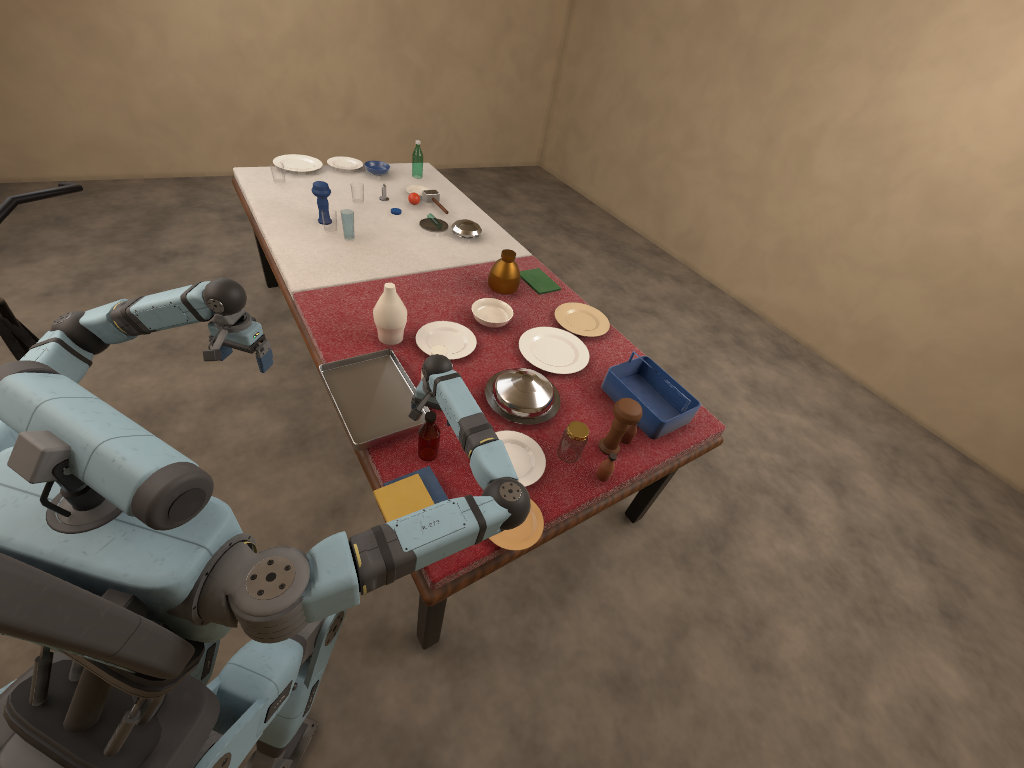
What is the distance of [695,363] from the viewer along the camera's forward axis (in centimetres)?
327.5

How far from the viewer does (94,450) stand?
0.567 meters

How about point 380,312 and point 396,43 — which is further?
point 396,43

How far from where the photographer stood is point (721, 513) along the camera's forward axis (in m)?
2.339

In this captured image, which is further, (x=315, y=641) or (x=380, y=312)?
(x=380, y=312)

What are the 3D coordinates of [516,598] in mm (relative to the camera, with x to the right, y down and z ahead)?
(19, 897, 1846)

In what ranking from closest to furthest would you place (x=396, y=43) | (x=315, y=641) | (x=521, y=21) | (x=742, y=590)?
(x=315, y=641), (x=742, y=590), (x=396, y=43), (x=521, y=21)

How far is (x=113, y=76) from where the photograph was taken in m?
3.340

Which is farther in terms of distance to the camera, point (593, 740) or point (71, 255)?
point (71, 255)

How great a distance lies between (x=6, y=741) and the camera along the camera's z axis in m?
0.726

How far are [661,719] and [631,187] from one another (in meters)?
4.647

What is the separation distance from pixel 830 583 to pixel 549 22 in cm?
565.6

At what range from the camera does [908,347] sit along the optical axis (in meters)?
3.149

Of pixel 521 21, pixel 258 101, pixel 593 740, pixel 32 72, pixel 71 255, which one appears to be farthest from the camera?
pixel 521 21

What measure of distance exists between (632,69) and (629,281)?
221.6 cm

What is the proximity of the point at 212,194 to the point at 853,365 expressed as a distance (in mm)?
5501

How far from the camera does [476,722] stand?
5.006 feet

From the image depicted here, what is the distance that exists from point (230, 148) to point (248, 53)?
0.789 m

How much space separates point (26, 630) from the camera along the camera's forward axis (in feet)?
1.276

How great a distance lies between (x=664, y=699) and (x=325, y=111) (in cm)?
514.0

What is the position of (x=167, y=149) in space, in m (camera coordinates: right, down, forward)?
(-2.951, -2.009, 3.782)

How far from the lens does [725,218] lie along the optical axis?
3997 millimetres

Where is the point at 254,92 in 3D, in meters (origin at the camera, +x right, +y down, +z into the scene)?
(-2.240, -2.536, 3.841)
